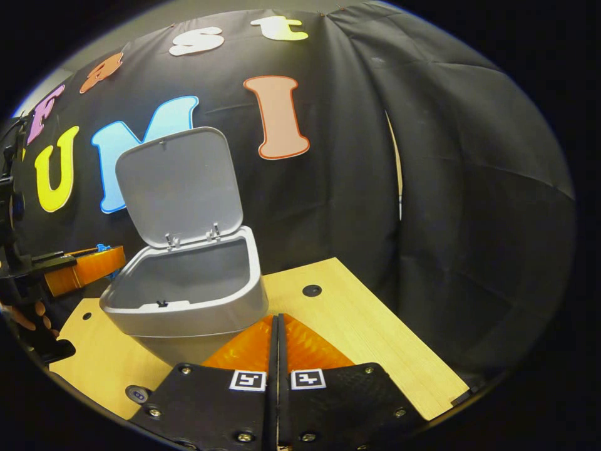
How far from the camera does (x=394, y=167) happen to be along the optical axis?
21.32 inches

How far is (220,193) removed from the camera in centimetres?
27.6

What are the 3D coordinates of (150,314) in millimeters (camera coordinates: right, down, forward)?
(-139, 95, 131)

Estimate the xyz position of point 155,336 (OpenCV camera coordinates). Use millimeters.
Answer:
(-155, 140, 143)

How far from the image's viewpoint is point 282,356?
0.079 meters

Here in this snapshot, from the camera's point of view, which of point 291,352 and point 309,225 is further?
point 309,225

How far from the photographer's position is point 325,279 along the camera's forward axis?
56.0 centimetres

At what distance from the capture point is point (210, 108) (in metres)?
0.397

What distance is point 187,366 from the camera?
0.053 metres

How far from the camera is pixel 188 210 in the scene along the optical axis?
27.2 centimetres

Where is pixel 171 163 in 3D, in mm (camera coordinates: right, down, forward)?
(-183, -105, 232)

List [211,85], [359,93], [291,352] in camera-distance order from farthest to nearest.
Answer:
[359,93]
[211,85]
[291,352]

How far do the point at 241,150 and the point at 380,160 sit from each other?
39.7cm

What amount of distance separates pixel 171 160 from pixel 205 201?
0.292 feet

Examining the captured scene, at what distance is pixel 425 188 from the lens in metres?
0.457

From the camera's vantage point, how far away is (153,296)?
0.810ft

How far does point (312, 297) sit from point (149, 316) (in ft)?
1.353

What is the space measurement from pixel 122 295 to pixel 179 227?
156 mm

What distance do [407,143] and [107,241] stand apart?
3.069 ft

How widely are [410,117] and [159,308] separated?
0.666 meters

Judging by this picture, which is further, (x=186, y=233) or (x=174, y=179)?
(x=186, y=233)

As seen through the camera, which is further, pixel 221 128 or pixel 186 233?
pixel 221 128

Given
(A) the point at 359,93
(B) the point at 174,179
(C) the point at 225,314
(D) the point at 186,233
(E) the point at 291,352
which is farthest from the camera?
(A) the point at 359,93
